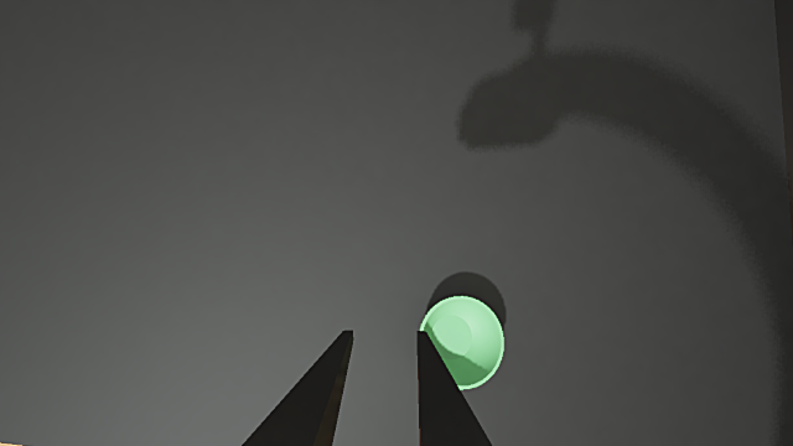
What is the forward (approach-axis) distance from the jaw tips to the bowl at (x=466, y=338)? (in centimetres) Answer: 21.1
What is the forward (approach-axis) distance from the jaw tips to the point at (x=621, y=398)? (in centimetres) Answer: 21.3
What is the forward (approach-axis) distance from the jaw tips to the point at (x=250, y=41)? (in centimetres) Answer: 33.7
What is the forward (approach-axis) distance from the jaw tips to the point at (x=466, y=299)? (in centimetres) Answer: 20.1
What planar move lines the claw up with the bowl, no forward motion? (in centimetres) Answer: right: 7.5, down: 15.5
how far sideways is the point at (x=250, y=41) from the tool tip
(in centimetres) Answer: left: 18.5
